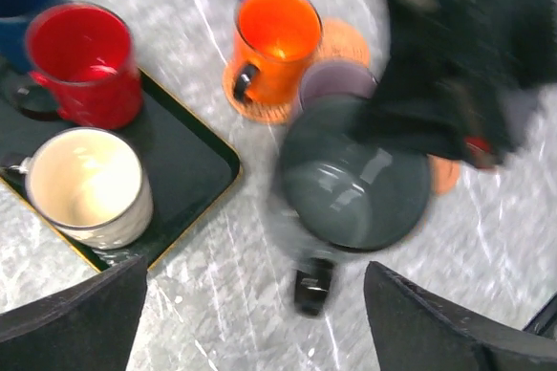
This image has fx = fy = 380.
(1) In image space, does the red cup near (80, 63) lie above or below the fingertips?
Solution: above
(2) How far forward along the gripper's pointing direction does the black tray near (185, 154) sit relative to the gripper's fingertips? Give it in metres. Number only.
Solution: 0.235
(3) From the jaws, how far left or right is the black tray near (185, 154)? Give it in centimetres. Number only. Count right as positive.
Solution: -8.9
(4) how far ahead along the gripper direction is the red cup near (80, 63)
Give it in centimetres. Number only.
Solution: 28.4
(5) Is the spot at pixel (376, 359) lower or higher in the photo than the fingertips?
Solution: lower
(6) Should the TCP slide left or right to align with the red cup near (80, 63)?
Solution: left
